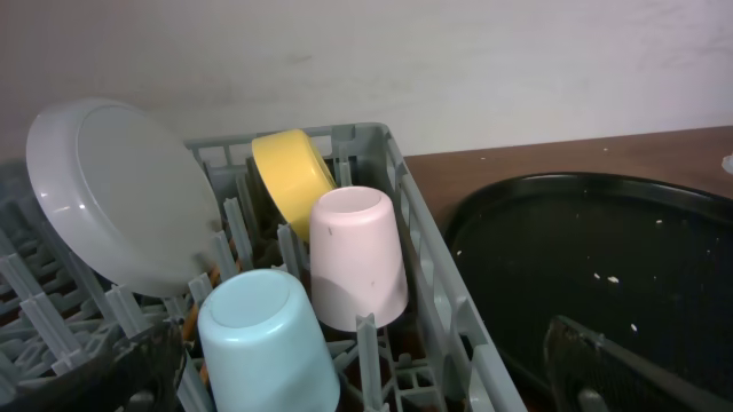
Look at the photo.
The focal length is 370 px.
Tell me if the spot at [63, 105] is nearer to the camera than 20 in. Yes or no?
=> Yes.
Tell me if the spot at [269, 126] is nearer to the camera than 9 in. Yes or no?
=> No.
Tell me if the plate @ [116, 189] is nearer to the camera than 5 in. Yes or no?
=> No.
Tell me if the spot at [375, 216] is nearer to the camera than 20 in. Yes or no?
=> Yes.
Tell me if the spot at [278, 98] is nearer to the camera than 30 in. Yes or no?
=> Yes.
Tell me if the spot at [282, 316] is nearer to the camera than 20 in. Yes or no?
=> Yes.
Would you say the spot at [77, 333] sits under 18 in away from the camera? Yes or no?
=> Yes.
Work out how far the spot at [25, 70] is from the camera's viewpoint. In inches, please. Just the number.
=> 20.5
